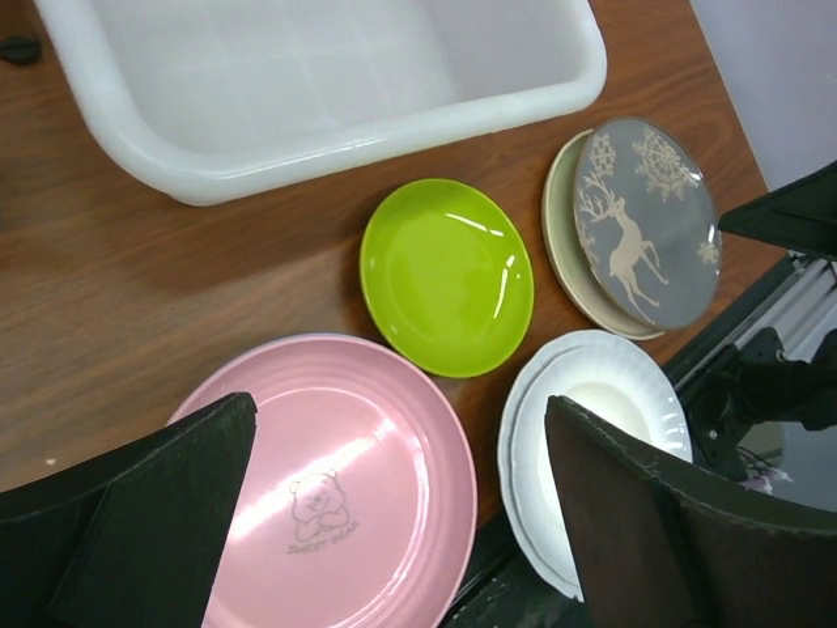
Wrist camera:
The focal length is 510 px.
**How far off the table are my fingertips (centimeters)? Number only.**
20.4

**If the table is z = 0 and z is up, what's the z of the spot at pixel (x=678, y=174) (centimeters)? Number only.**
2.3

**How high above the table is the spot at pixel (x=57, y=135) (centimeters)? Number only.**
0.0

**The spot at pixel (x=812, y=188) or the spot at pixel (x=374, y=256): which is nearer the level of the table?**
spot at pixel (x=374, y=256)

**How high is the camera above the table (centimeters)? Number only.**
34.1

